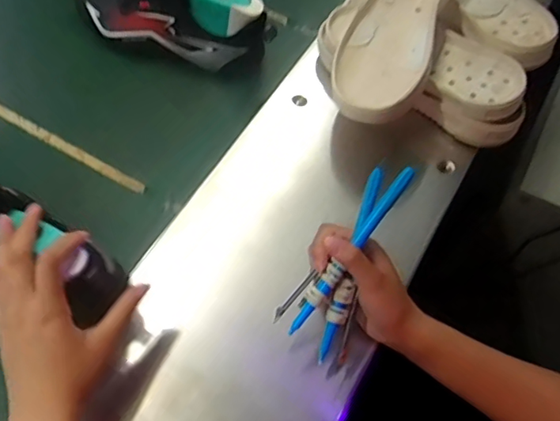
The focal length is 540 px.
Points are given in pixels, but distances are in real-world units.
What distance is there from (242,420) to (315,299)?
122 millimetres

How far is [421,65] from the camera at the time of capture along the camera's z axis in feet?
1.805

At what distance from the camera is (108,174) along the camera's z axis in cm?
59.9

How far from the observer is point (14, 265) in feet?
1.339

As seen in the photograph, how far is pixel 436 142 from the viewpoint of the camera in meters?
0.616

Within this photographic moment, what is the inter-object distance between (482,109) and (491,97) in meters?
0.016

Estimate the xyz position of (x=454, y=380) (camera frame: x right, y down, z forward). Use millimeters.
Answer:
(151, 147, 464)

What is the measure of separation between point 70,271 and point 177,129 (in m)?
0.247

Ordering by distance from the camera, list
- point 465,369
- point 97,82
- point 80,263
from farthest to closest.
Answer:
1. point 97,82
2. point 465,369
3. point 80,263

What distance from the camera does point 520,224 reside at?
64.9 centimetres

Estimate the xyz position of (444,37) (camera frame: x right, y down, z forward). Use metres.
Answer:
(0.180, -0.190, 0.588)

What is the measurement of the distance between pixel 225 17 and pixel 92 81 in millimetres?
181

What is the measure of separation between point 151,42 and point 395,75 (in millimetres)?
297

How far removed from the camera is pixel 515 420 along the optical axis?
46.1 centimetres

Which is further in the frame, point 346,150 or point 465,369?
point 346,150

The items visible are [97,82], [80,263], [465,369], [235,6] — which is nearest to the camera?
[80,263]

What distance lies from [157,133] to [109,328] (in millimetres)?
262

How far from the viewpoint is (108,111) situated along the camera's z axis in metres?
0.626

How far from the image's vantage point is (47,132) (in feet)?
2.039

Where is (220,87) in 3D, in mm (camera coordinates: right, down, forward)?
(-72, -148, 643)

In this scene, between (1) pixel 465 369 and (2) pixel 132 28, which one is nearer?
(1) pixel 465 369

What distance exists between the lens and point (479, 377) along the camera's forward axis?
462mm

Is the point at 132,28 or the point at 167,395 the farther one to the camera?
the point at 132,28
